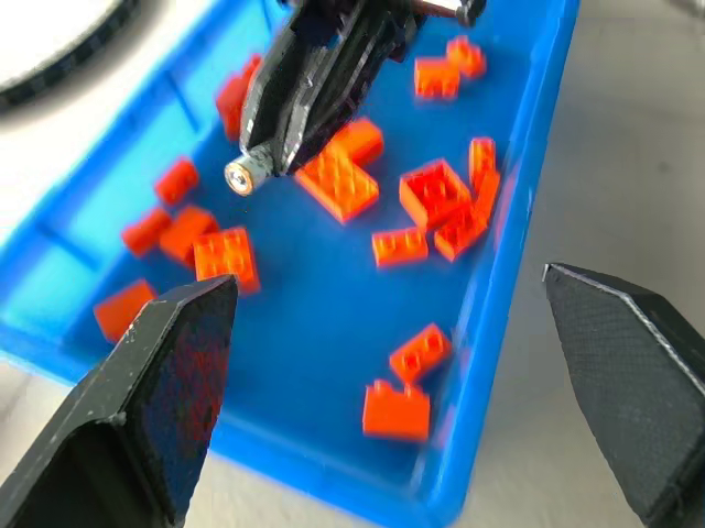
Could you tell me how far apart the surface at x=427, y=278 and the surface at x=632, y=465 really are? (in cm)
17.4 cm.

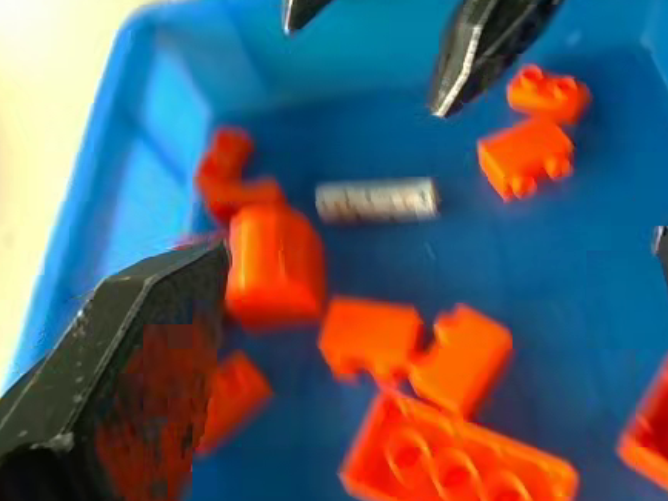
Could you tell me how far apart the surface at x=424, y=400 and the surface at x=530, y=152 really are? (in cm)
9.7 cm.

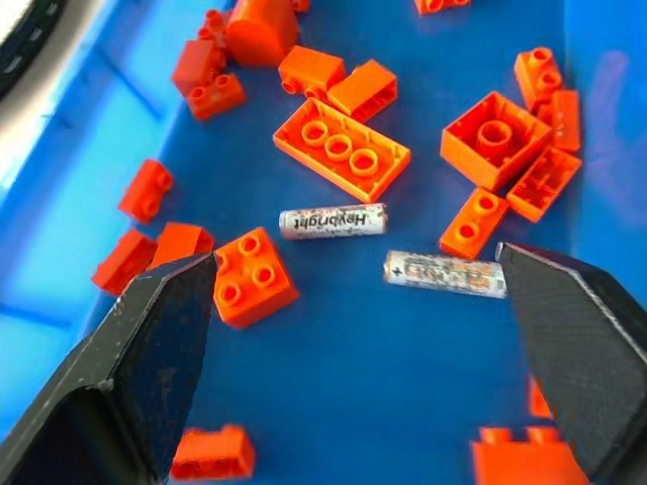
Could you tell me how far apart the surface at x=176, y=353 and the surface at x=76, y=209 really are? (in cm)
13.4 cm.

